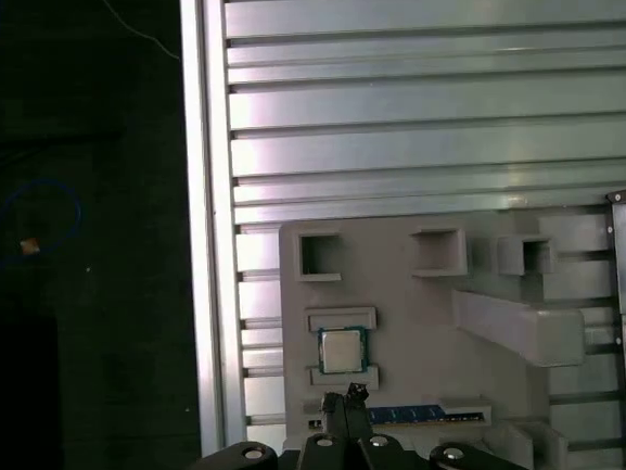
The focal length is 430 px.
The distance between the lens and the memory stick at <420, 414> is 33 cm.
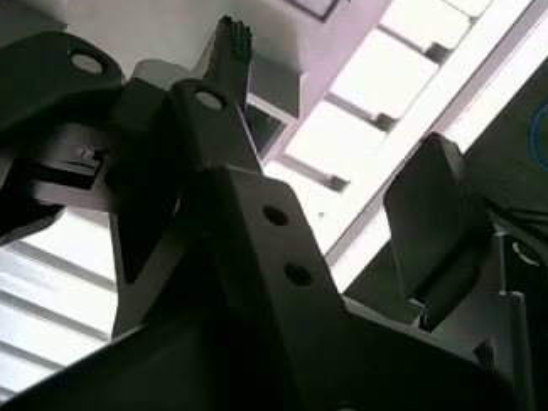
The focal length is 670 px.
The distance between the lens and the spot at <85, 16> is 27 cm.
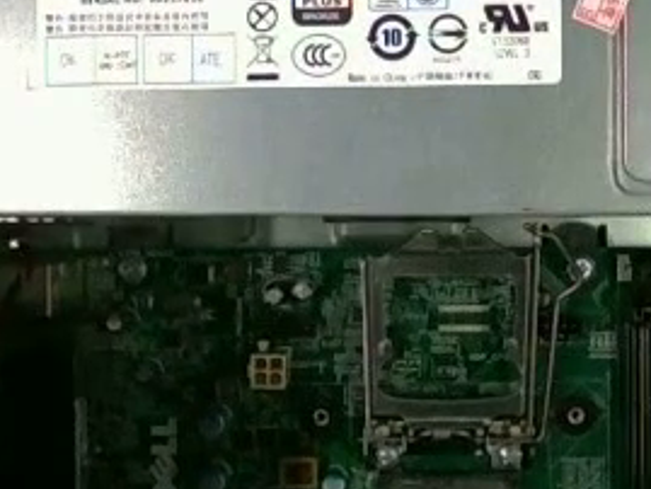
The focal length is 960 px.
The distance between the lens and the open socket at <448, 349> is 28 cm.
